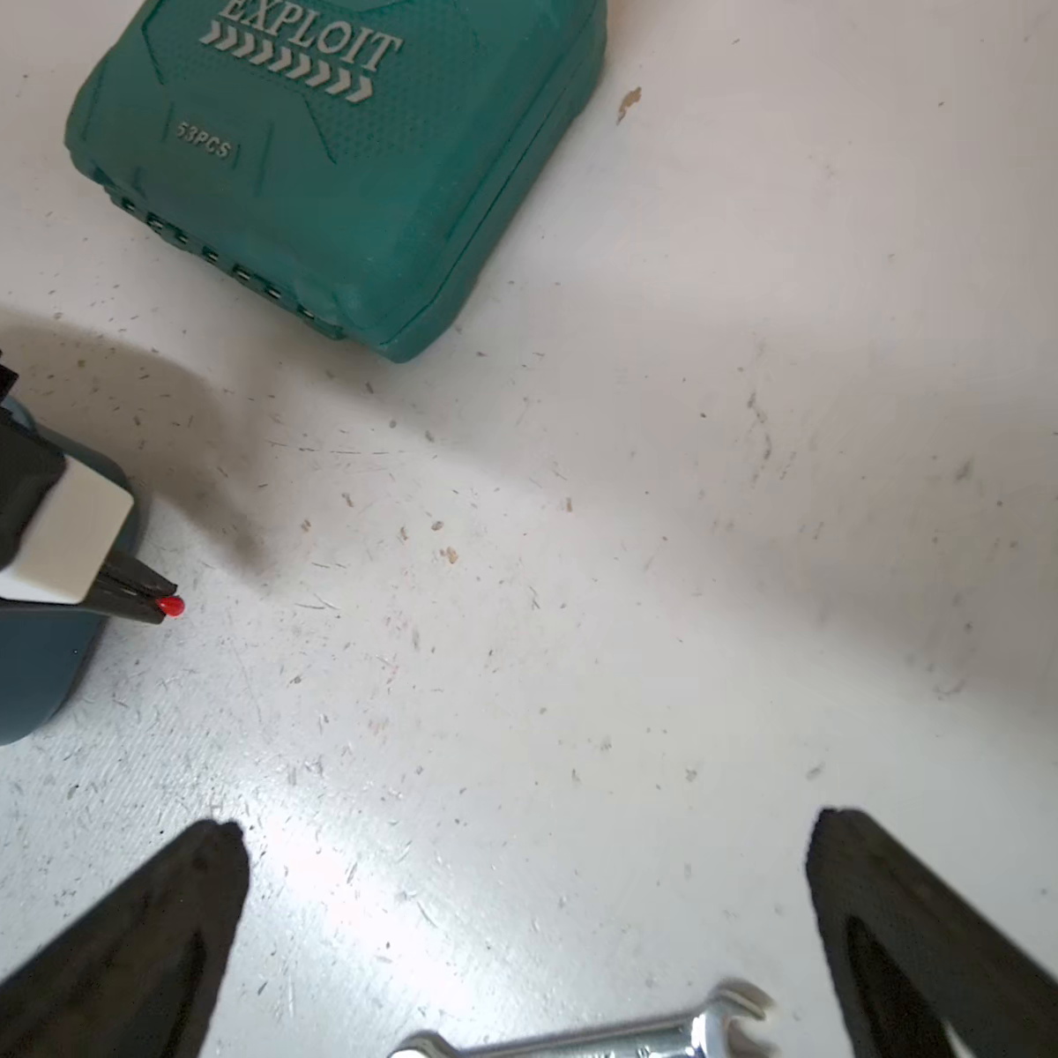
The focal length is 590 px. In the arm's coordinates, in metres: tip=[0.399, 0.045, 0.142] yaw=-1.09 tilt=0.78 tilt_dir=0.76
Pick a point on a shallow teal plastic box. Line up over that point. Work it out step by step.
Shallow teal plastic box: at (21, 677)
Spot straight below the gripper: (612, 769)
Gap right in the picture ≈ -0.259 m
Gap up in the picture ≈ 0.031 m
Picture right, in the arm's axes = (cos(yaw), sin(yaw)) = (cos(-1.09), sin(-1.09)) = (0.462, -0.887)
Picture up, in the arm's axes = (-sin(yaw), cos(yaw)) = (0.887, 0.462)
Move = gap right × picture right + gap up × picture up = -0.259 × (0.462, -0.887) + 0.031 × (0.887, 0.462) = (-0.092, 0.244) m
Target = tip + move = (0.399, 0.045) + (-0.092, 0.244) = (0.307, 0.289) m
Length of the move = √((-0.092)² + 0.244²) = 0.261 m
Lined up before moving (within 0.02 m)? 0.261 ≥ 0.02, so no
